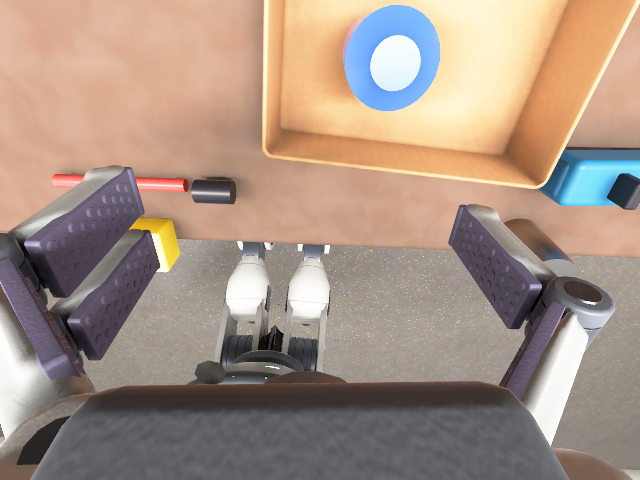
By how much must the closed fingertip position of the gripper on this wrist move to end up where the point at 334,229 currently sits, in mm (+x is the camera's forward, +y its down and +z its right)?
(310, -7, 26)

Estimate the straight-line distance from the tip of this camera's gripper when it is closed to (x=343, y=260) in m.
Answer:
1.336

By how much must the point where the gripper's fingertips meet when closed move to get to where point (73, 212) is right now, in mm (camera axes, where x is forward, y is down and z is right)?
(-43, 0, -60)

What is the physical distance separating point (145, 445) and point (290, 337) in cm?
79.5

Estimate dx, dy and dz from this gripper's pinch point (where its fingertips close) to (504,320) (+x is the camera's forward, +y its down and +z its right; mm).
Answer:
(-31, 32, 62)

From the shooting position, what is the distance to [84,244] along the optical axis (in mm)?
93

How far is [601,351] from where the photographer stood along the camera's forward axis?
171.6 centimetres

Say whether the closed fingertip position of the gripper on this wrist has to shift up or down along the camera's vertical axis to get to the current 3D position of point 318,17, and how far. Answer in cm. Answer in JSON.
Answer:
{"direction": "up", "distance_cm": 20.1}

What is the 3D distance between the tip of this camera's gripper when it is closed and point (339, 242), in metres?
0.323

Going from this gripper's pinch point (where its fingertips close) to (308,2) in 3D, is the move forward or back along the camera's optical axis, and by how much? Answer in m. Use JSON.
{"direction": "forward", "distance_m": 0.174}

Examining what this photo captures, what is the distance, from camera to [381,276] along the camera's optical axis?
4.926ft

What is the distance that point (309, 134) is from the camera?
36.2cm

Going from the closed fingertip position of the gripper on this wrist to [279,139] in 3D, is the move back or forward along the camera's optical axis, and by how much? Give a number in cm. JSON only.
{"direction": "forward", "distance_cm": 20.3}

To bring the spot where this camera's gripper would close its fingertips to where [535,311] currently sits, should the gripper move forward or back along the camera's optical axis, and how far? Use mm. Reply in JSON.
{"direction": "back", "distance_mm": 37}

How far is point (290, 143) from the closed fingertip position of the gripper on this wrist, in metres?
0.216

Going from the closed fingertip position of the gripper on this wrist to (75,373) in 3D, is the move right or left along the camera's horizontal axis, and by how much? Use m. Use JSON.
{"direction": "left", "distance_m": 0.034}

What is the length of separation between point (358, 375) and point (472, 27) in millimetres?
1863

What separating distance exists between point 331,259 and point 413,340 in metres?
0.668

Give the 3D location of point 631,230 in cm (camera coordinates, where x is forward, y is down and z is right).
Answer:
(42.7, -1.2, 39.9)

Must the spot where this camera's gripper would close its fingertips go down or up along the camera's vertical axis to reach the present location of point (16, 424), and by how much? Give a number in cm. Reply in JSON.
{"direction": "down", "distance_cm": 3.4}
